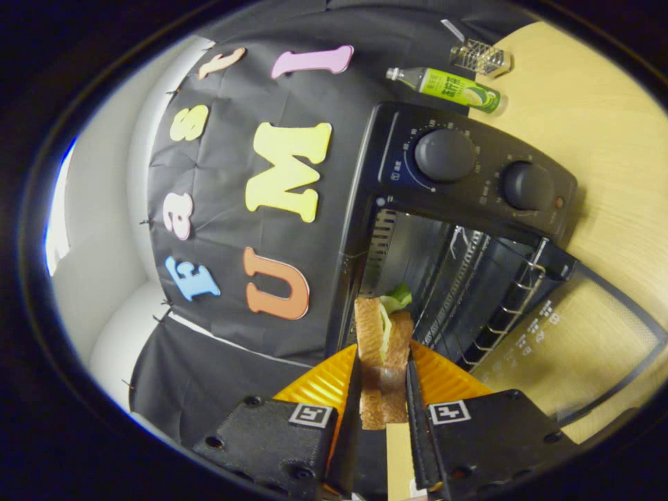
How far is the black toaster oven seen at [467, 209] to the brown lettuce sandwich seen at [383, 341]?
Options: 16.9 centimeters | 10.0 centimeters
10.0 centimeters
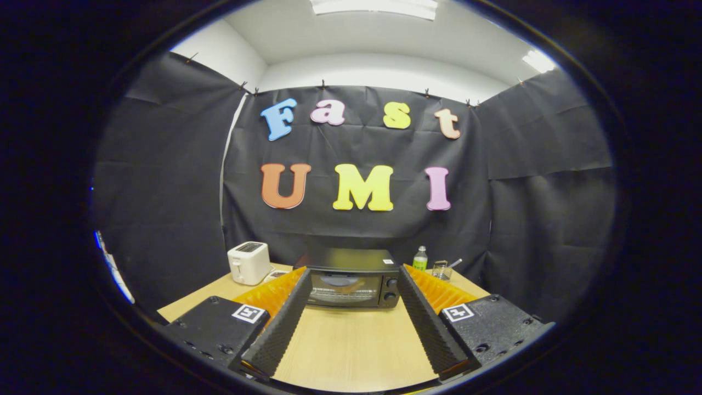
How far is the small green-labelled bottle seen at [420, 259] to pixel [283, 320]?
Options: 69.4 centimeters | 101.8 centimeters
69.4 centimeters
